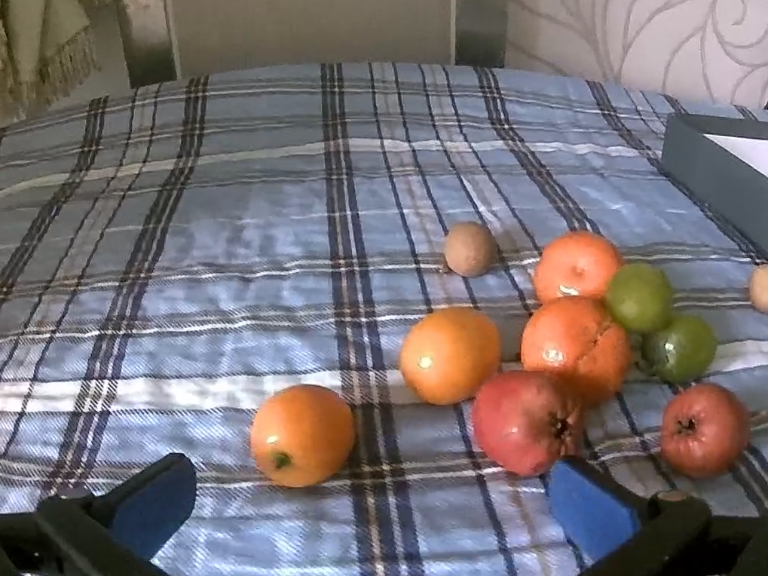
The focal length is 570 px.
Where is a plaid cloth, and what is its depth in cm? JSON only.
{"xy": [148, 279], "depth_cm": 26.0}
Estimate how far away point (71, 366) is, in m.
0.21
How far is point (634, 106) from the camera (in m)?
0.44
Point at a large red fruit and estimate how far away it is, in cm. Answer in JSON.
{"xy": [529, 421], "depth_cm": 15.8}
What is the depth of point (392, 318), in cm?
23.3
